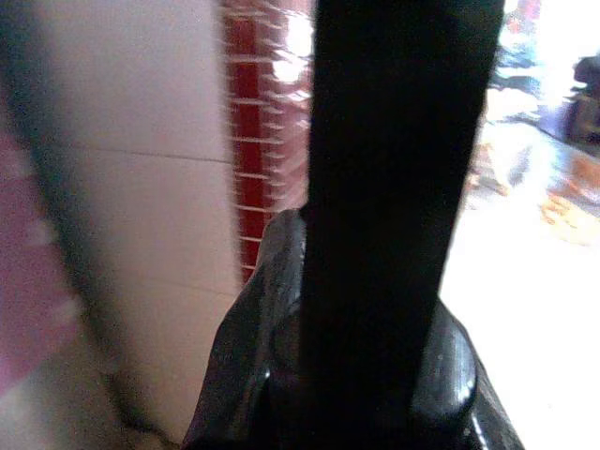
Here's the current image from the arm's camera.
Which one is closer up, the spot at (185,117) or the spot at (450,72)?
Looks like the spot at (450,72).
So how far away from us is the spot at (212,46) in this picture? I need it in cm. No need to be exact.
It's about 45 cm away.
Tell me the distance between the spot at (156,179) and the spot at (212,46). I need it in cm. No need to be exact.
22 cm
